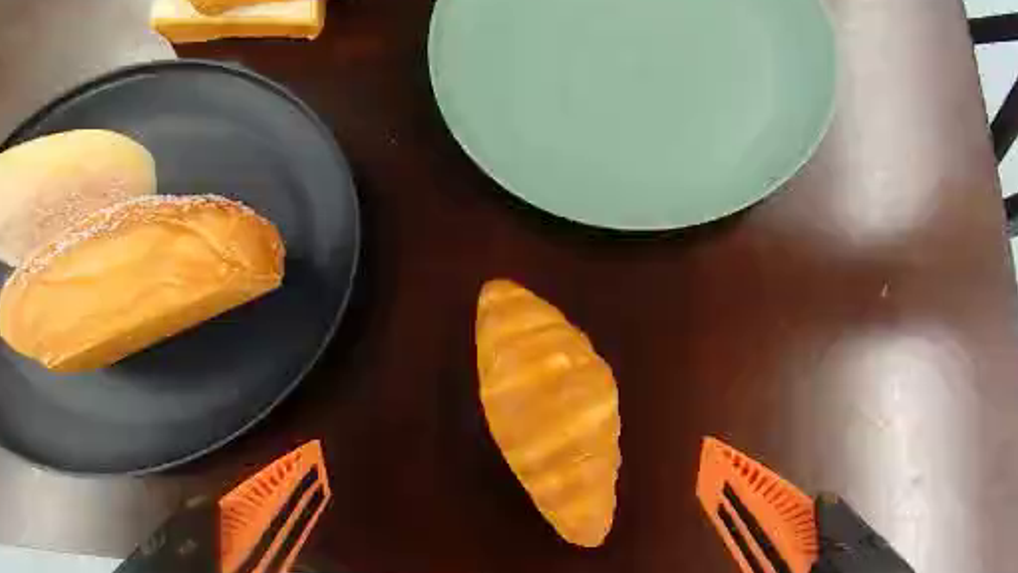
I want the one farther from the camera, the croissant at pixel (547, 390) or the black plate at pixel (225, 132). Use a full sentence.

In this photo, of the croissant at pixel (547, 390) and the black plate at pixel (225, 132), the more distant one is the black plate.

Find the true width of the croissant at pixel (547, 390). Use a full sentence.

The width of the croissant at pixel (547, 390) is 0.06 m.

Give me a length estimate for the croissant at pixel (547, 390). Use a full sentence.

Tip to tip, the croissant at pixel (547, 390) measures about 0.12 m.

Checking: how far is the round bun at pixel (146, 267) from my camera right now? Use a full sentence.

The image puts the round bun at pixel (146, 267) at a depth of 0.23 m.

